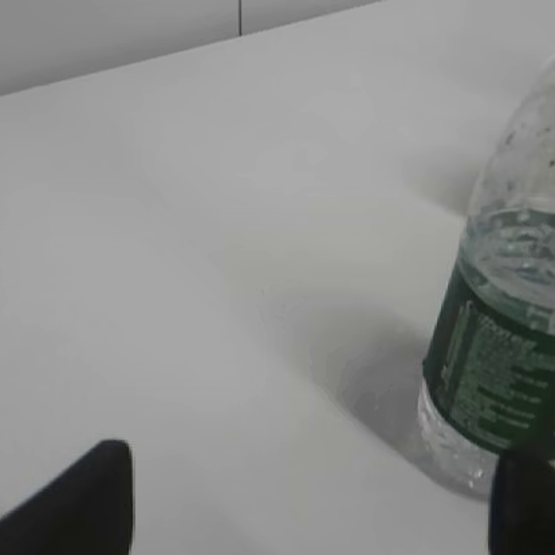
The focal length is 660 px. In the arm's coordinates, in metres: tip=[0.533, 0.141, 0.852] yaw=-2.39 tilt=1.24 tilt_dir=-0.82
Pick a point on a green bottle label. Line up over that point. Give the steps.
Green bottle label: pixel (511, 385)
Spot straight below the gripper: below the picture
Gap right in the picture ~ 0.056 m
Gap up in the picture ~ 0.061 m
Picture right, in the arm's axes = (cos(yaw), sin(yaw)) = (cos(-2.39), sin(-2.39)) = (-0.731, -0.683)
Picture up, in the arm's axes = (-sin(yaw), cos(yaw)) = (0.683, -0.731)
Move = gap right * picture right + gap up * picture up = 0.056 * (-0.731, -0.683) + 0.061 * (0.683, -0.731) = (0.001, -0.083) m
Target = tip + move = (0.533, 0.141) + (0.001, -0.083) = (0.534, 0.058) m
Distance to move = sqrt(0.001**2 + (-0.083)**2) = 0.083 m
Lined up before the move (within 0.02 m)? 0.083 >= 0.02, so no
